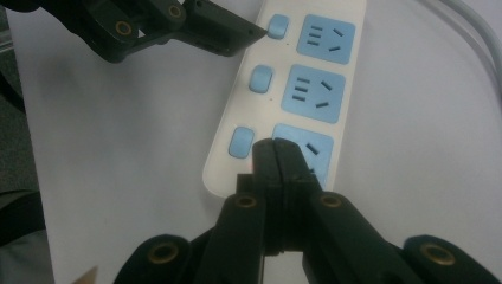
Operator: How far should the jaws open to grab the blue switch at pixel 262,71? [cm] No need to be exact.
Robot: 1 centimeter.
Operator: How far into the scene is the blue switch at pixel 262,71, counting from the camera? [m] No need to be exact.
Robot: 0.16 meters.
